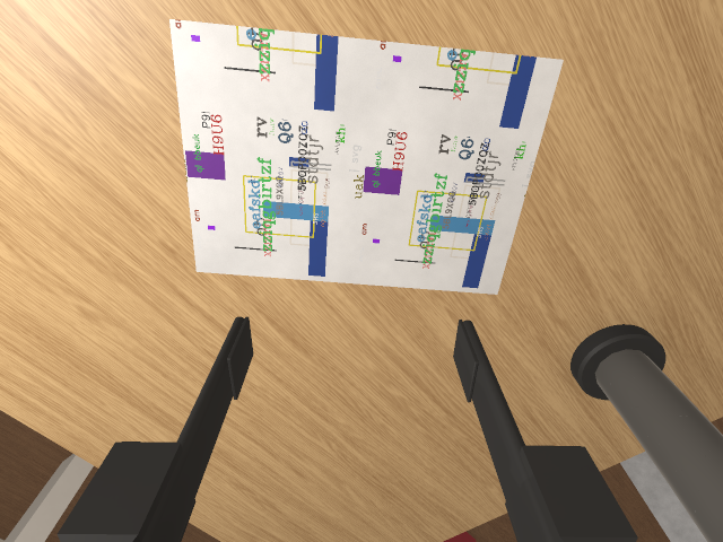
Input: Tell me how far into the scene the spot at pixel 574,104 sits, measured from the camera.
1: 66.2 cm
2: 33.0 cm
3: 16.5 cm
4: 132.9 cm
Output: 2
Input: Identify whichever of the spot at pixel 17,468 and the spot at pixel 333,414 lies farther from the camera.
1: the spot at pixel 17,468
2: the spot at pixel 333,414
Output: 1
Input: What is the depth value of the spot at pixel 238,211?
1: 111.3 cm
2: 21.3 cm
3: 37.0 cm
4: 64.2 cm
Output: 3
